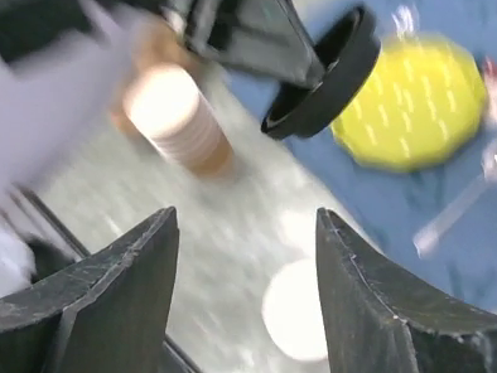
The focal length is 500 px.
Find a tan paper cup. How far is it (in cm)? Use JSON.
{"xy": [167, 106], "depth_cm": 57.9}
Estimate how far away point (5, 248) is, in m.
0.536
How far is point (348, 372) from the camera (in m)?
0.093
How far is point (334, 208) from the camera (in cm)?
61.0
